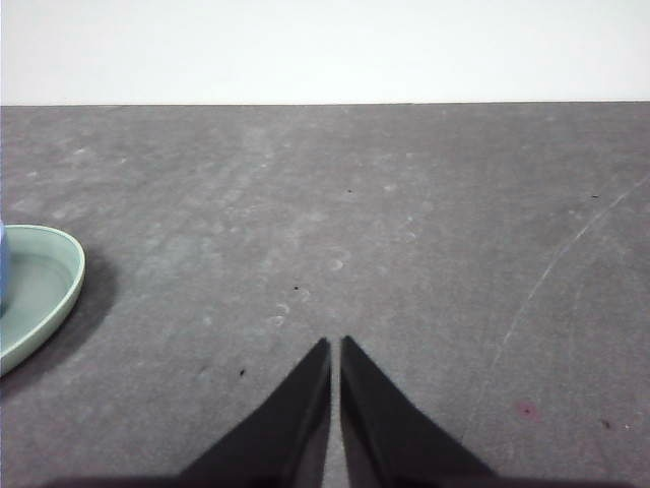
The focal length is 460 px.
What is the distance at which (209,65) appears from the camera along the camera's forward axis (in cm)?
70.6

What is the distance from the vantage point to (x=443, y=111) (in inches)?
25.76

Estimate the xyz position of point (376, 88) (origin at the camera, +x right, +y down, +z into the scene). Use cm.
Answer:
(6.5, -23.1, 68.9)

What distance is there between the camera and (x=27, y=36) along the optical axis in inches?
28.35

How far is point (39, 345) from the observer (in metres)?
0.284

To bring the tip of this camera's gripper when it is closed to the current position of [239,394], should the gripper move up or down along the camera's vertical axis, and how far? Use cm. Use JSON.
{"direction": "down", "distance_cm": 5.7}

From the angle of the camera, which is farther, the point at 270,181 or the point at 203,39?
the point at 203,39

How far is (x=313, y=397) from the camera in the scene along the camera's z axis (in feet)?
0.291

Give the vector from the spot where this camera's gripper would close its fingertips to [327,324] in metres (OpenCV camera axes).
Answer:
(-0.005, 0.025, 0.180)

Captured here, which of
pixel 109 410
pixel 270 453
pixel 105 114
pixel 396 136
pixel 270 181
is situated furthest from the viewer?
pixel 105 114

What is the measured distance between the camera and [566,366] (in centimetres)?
26.4

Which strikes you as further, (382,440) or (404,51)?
(404,51)

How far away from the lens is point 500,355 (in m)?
0.274

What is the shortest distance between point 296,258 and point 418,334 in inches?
4.90

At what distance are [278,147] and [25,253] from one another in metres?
0.296

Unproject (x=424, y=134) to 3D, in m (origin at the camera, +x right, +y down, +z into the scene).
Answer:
(0.115, -0.137, 0.582)

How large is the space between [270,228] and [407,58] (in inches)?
15.31

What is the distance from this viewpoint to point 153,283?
0.352 metres

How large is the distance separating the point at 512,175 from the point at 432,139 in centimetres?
12.7

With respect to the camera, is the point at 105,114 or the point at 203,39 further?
the point at 105,114

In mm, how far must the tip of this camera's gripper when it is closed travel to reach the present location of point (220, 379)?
169

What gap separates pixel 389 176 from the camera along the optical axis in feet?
1.599

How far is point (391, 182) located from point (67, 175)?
37.6 cm

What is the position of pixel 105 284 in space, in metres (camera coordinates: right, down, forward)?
(-0.176, 0.032, 0.355)

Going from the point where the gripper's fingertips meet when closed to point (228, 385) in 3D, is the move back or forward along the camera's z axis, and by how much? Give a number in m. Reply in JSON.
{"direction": "forward", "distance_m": 0.143}

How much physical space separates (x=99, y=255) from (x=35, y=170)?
25.3cm

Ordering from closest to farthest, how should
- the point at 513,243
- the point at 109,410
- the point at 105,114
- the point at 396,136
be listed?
1. the point at 109,410
2. the point at 513,243
3. the point at 396,136
4. the point at 105,114
